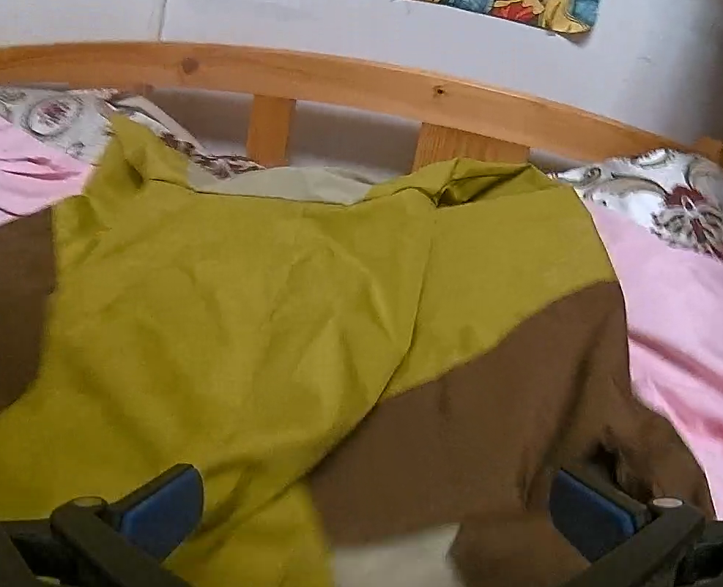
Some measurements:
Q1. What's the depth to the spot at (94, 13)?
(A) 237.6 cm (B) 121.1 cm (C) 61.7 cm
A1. (C) 61.7 cm

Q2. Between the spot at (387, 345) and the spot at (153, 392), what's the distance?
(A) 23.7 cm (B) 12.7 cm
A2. (B) 12.7 cm

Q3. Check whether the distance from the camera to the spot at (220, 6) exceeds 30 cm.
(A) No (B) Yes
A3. (B) Yes

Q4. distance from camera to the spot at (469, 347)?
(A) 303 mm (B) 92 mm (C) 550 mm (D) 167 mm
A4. (A) 303 mm

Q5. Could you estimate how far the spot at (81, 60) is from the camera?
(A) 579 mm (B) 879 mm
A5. (A) 579 mm

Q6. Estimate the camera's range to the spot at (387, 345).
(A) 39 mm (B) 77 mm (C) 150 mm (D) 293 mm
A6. (D) 293 mm

